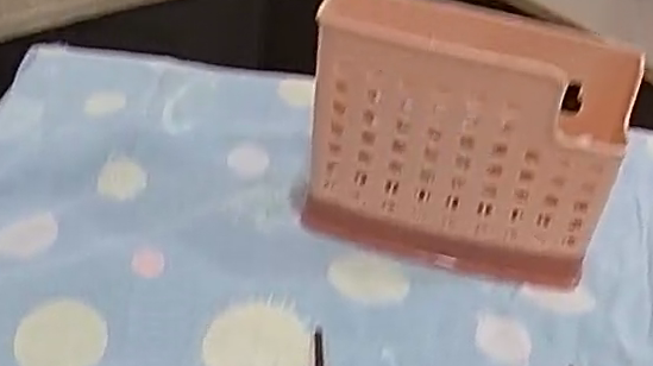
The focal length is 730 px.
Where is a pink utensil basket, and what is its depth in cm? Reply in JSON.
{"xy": [468, 132], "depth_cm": 39.2}
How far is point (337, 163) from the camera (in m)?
0.437
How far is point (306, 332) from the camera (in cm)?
40.3
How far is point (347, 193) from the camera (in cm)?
44.9
